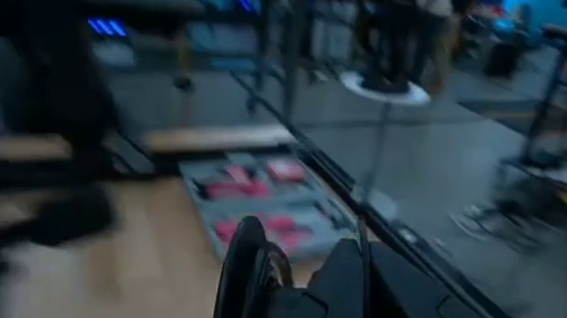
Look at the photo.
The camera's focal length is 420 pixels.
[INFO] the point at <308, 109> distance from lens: 3.5m
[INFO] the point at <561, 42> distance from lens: 2.3m
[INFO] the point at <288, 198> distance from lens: 0.6m
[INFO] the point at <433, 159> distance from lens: 2.9m
